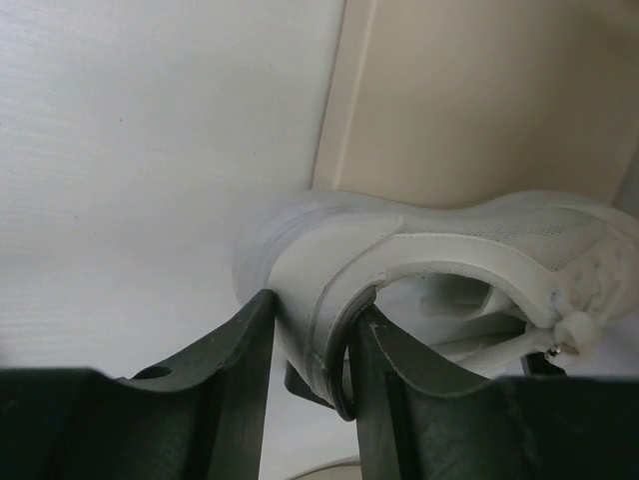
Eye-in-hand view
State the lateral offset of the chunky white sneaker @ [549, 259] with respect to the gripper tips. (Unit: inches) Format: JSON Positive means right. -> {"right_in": 3.6}
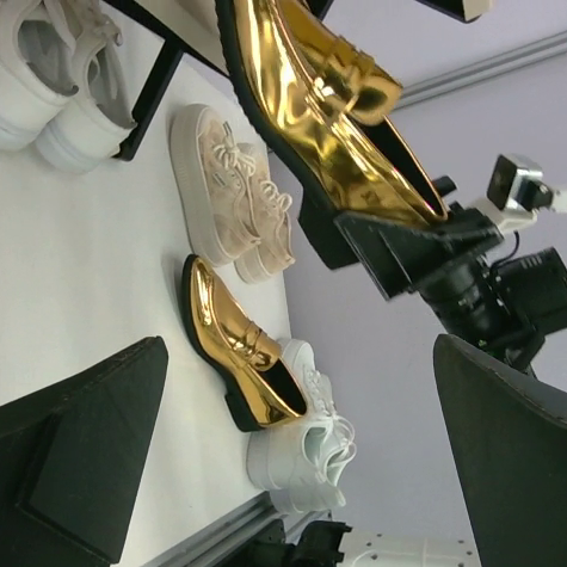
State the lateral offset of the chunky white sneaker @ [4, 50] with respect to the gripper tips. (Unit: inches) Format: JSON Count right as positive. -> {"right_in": -8.8}
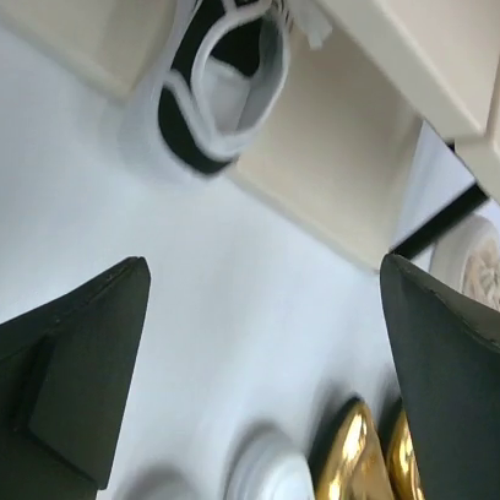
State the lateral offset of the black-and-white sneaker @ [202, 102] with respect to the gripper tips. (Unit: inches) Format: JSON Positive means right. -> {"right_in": -1.4}
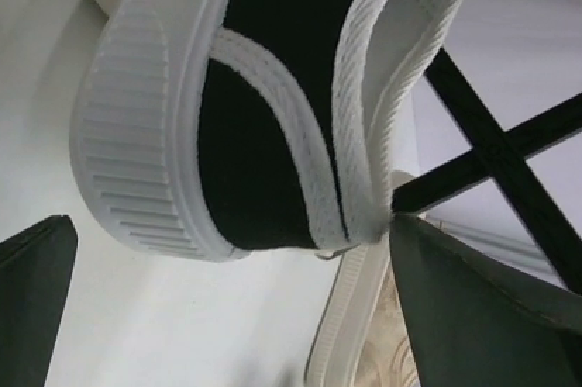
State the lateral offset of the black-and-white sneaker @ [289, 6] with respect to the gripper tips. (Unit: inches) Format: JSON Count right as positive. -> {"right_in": 0.6}
